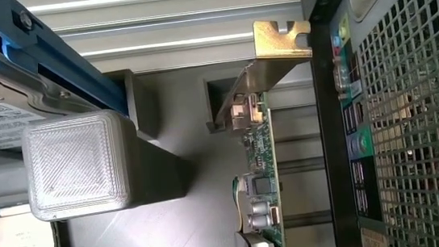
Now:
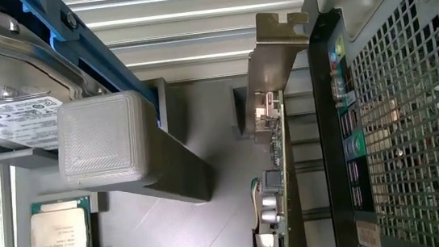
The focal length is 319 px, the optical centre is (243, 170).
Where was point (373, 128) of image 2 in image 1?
[382, 125]
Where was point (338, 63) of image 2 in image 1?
[342, 48]
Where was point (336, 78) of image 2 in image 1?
[340, 66]
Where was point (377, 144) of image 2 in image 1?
[387, 144]
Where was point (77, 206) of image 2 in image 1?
hidden
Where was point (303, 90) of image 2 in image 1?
[301, 79]
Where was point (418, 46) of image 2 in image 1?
out of view
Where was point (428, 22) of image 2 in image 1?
out of view
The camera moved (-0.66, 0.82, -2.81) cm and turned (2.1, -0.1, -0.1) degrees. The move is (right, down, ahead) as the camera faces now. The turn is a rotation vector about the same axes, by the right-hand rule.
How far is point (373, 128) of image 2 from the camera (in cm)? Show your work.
Match in image 1: (382, 125)
Lens distortion: small
Corrected for the turn = (382, 125) rotated by (-2.1, 0.1, 0.1) degrees = (382, 137)
Disparity in x = 382 - 373 = 9 px, too small to triangulate
Depth by eye ≈ 19.0 cm
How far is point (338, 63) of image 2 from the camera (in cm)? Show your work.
Match in image 1: (342, 48)
Lens distortion: small
Corrected for the turn = (342, 48) rotated by (-2.1, 0.1, 0.1) degrees = (342, 61)
Disparity in x = 342 - 338 = 4 px, too small to triangulate
Depth by eye ≈ 23.2 cm
